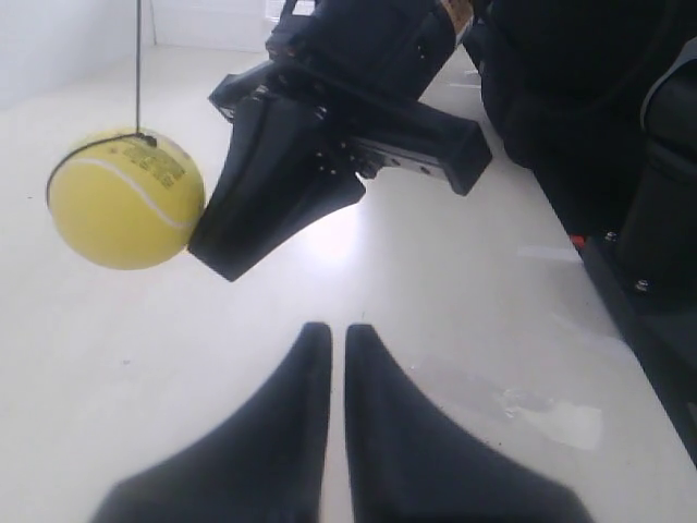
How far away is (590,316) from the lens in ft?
1.38

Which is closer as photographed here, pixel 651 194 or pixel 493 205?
pixel 651 194

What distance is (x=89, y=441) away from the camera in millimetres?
295

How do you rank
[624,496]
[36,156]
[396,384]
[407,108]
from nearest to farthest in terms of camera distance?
[396,384]
[407,108]
[624,496]
[36,156]

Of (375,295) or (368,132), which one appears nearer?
(368,132)

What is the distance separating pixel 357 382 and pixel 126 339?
31.5cm

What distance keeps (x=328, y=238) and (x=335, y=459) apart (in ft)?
0.77

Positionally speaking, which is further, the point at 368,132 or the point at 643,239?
the point at 643,239

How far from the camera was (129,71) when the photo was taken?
3.041 feet

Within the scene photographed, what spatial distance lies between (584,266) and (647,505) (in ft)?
0.77

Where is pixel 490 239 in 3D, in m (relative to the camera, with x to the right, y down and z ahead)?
(0.138, 0.002, 0.514)

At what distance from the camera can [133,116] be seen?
74.0 cm

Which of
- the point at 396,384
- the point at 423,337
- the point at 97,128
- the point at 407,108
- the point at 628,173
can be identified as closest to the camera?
the point at 396,384

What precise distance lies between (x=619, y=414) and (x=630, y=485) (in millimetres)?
51

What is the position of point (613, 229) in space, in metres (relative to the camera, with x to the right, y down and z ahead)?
(0.241, -0.007, 0.487)

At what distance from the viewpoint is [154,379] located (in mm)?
335

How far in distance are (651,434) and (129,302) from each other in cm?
35.8

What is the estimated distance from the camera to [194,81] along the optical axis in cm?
90.6

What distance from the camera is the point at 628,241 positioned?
0.42 m

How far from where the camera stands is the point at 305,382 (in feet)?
0.29

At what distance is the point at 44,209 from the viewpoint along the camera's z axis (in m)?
0.51

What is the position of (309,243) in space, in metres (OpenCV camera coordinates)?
(-0.033, 0.006, 0.484)

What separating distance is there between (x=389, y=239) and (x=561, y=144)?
254 mm
